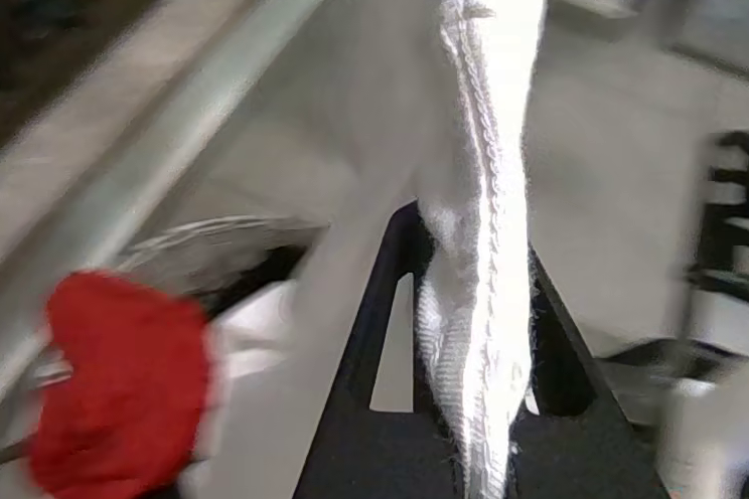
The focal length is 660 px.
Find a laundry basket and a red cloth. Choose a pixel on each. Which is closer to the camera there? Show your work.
Laundry basket: pixel (211, 261), depth ≈ 69.2 cm
Red cloth: pixel (113, 442), depth ≈ 55.1 cm
Depths: 55.1 < 69.2
Closer to the camera: red cloth
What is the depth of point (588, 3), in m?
1.375
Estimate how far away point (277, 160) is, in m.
1.137
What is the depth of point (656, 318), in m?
1.044
